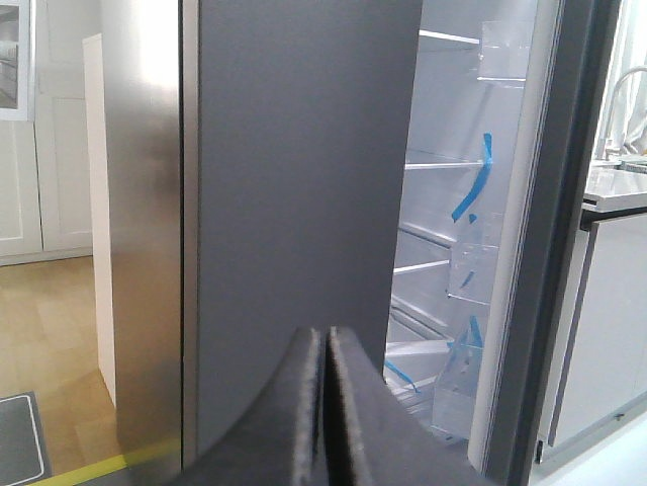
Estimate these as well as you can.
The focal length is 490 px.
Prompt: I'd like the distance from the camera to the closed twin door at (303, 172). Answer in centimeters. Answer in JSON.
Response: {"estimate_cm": 70.6}

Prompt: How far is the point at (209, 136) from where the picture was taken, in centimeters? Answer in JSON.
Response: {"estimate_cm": 62.1}

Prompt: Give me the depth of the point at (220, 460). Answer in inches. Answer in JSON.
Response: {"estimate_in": 2.4}

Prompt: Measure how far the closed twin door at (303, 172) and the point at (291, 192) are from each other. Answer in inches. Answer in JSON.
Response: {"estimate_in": 1.3}

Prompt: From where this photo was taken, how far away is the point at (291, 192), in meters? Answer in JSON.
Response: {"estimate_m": 0.703}

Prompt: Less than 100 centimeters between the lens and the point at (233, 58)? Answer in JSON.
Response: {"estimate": true}

